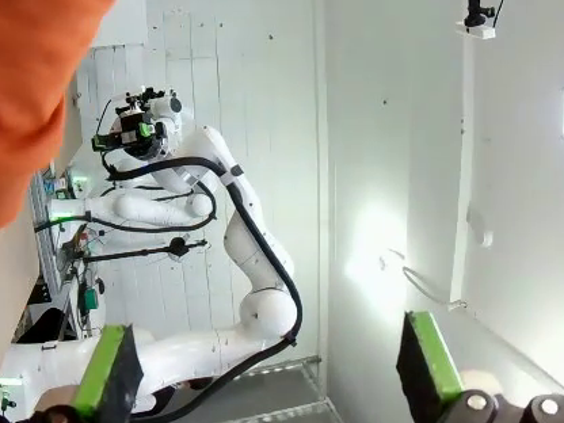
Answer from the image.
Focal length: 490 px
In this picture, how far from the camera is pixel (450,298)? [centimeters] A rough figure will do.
226 centimeters.

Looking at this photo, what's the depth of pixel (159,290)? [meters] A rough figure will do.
3.50 meters.

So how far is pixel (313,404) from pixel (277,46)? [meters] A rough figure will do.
2.62 meters.

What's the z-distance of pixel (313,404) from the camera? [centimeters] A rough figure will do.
356 centimeters.

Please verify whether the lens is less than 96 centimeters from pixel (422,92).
No.

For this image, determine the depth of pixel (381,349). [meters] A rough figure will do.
3.03 meters.

